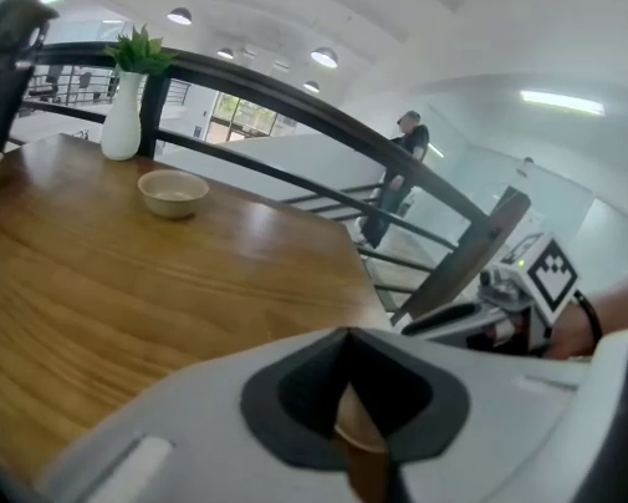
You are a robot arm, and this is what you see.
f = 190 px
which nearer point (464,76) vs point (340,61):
point (464,76)
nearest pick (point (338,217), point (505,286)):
point (505,286)
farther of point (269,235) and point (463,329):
point (269,235)
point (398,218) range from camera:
27.7 in
